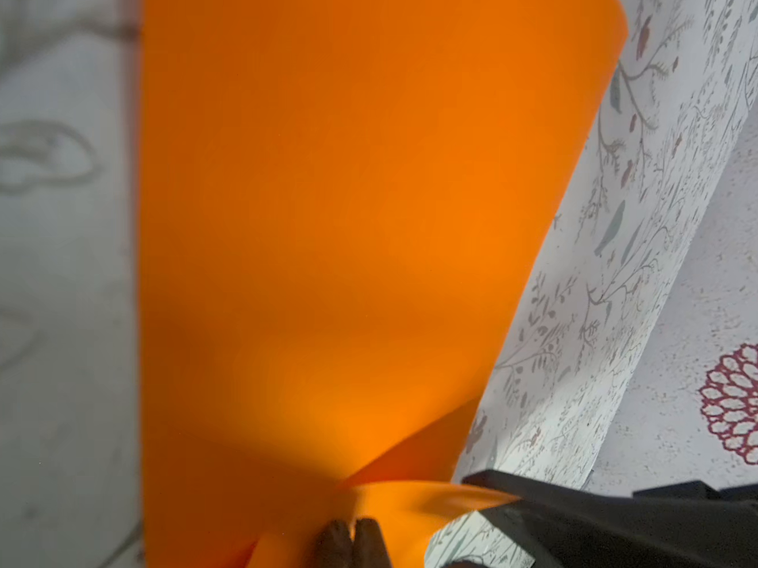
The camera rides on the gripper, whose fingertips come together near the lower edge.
In the gripper's frame, the orange paper sheet at [367, 122] sits relative to its pointing line, up or down, at 8.7 cm up.
